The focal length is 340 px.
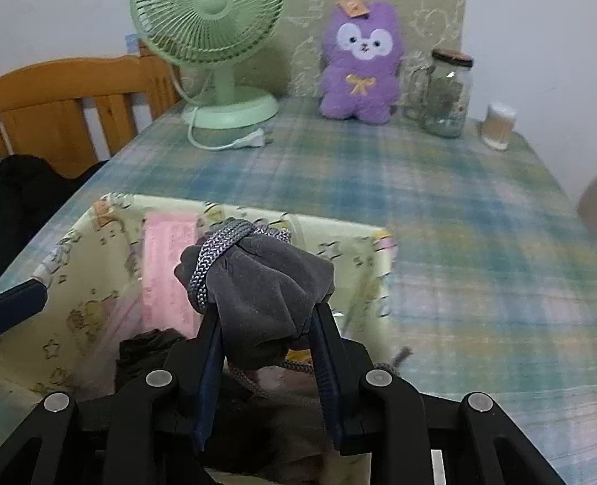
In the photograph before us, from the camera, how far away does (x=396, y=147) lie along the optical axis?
0.481 meters

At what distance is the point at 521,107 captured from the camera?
1.804 ft

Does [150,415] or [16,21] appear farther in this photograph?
[16,21]

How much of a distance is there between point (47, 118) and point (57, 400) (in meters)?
0.957

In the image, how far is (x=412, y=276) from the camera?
0.975 feet

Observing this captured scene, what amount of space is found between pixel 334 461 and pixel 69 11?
0.913 metres

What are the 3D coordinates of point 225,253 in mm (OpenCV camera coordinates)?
(-26, 4, 119)

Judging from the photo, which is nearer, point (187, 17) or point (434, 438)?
point (434, 438)

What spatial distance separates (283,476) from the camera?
152mm

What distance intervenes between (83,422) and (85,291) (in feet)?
0.526

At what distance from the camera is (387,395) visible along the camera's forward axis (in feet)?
0.242

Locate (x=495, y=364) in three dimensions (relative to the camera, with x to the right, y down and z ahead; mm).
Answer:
(160, 98, 228)

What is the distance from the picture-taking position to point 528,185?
1.389ft

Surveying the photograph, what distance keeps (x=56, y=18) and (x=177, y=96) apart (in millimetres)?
406

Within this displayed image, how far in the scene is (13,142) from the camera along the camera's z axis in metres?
0.766

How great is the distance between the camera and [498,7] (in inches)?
17.00

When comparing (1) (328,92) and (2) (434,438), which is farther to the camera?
(1) (328,92)

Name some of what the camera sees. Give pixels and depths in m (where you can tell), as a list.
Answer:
- silver-grey braided cord [226,238]
- grey drawstring pouch [265,284]: 0.112 m
